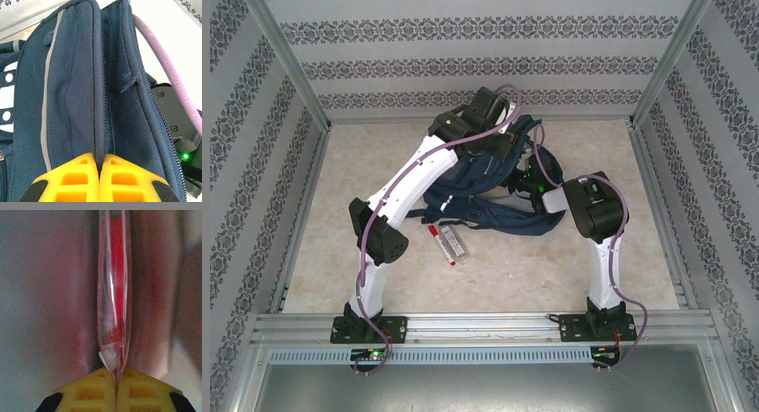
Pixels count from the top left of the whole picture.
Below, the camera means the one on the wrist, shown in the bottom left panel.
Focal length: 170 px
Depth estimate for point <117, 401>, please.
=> 5.8 cm
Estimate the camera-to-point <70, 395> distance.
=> 6.3 cm
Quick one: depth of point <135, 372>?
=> 7.9 cm
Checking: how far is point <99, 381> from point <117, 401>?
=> 1.6 cm
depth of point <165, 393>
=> 6.0 cm
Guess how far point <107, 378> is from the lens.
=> 7.5 cm
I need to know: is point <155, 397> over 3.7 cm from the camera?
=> yes
